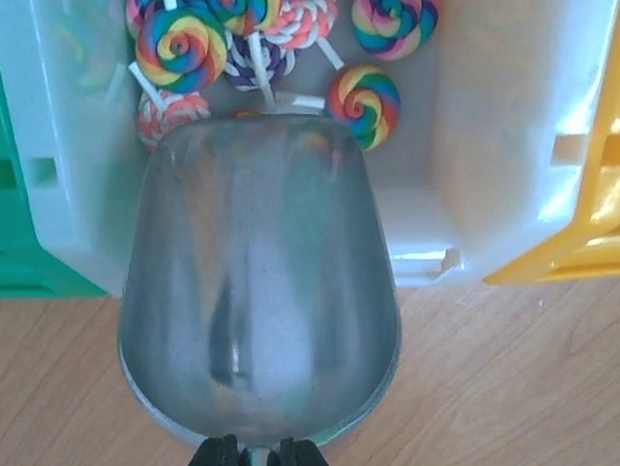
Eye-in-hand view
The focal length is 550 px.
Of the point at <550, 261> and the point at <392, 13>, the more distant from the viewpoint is the point at <392, 13>.
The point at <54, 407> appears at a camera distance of 23 cm.
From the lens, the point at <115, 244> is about 15 cm away.
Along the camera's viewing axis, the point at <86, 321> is 21 cm out.
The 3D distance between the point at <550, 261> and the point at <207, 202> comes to 9 cm.
